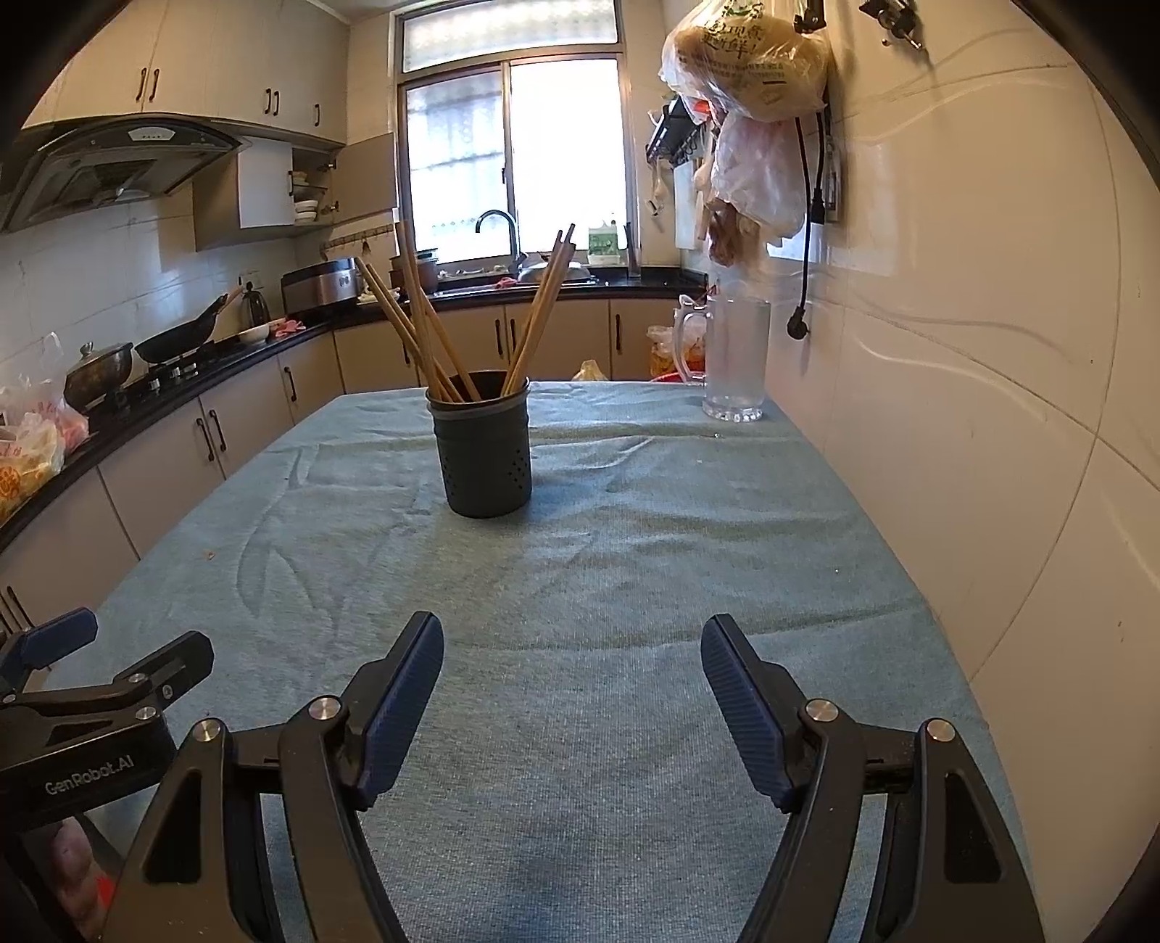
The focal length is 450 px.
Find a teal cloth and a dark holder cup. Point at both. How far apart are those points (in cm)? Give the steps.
Teal cloth: pixel (573, 793), depth ≈ 16.6 cm
Dark holder cup: pixel (485, 450), depth ≈ 32.9 cm
Gap across the image ≈ 18.0 cm
Depth gap = 32.9 - 16.6 = 16.3 cm
Distance = √(gap across the image² + depth gap²) = √(18.0² + 16.3²) = 24.3 cm
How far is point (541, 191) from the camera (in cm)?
174.8
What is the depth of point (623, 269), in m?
1.829
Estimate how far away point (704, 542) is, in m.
0.321
